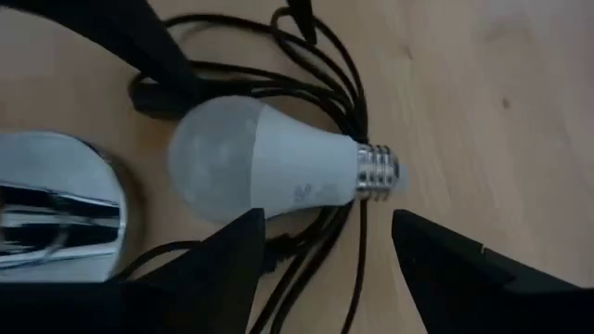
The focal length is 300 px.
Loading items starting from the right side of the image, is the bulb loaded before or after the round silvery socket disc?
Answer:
Before
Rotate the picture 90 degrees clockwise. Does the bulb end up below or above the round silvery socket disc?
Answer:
Below
